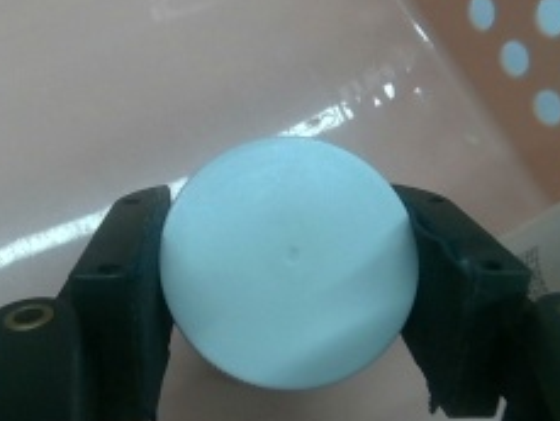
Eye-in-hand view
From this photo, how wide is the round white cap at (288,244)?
3.8 cm
